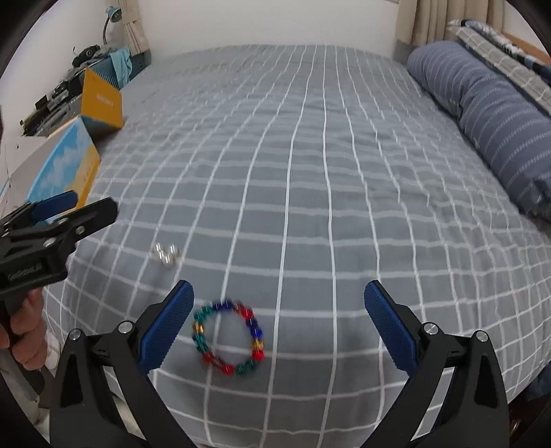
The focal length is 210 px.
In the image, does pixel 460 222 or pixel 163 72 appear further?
pixel 163 72

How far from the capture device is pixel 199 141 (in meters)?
0.324

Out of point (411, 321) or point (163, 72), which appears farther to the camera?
point (163, 72)

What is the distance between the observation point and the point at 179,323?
3.44 inches

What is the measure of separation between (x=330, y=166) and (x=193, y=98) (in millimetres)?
479

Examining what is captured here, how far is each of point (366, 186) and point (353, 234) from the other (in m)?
0.079

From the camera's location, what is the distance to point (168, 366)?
0.434 feet

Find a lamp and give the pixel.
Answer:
[115, 15]

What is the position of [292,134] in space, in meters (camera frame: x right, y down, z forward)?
(0.019, -0.147, 0.327)

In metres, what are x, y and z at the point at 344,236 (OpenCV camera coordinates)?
(0.065, 0.013, 0.213)

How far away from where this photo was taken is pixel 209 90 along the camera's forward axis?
0.527 m

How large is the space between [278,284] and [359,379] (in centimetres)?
11.2

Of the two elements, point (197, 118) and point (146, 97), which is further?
point (146, 97)

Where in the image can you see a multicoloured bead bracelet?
(229, 339)

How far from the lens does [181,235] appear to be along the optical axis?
0.697 feet

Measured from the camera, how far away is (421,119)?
43.4cm

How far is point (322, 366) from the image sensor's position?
0.459 ft

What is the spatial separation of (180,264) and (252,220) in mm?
89

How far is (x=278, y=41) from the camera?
79.7cm
